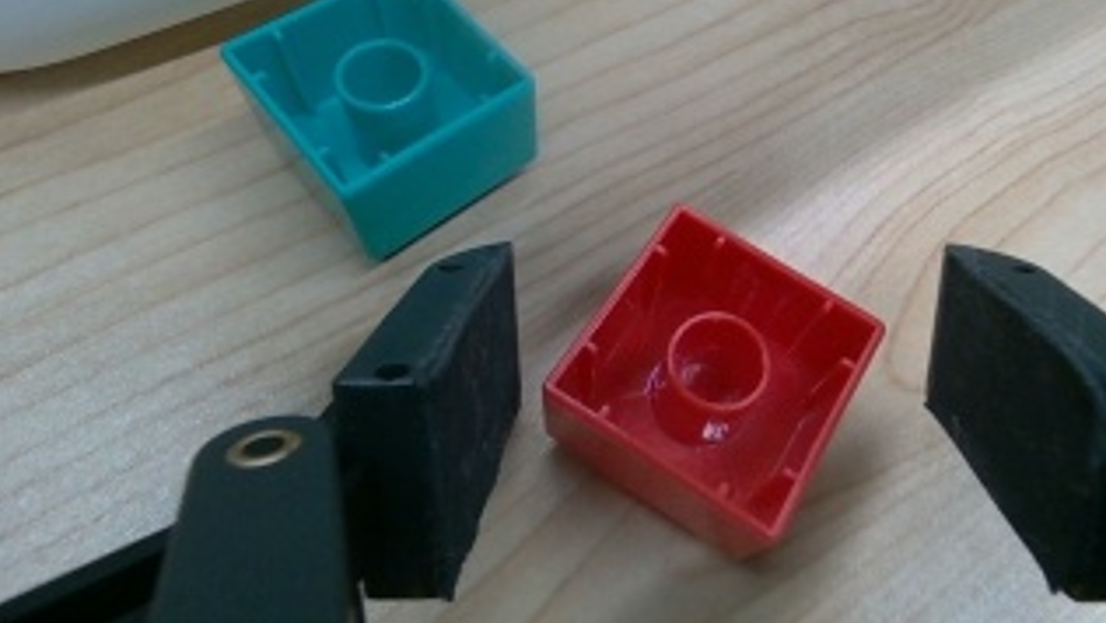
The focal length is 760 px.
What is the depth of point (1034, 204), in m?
0.138
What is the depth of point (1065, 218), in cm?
13.7
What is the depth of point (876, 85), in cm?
14.7
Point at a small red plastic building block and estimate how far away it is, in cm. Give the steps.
Location: (705, 449)
Opposite edges: (641, 497), (779, 266)
Span in pixels = sqrt((779 - 641)^2 + (497 - 266)^2) = 269 px
Actual span: about 3.5 cm
Distance from the camera = focal length * actual span / span in pixels = 760 * 3.5 / 269 = 9.9 cm
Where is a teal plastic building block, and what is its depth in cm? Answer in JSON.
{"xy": [390, 92], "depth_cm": 11.3}
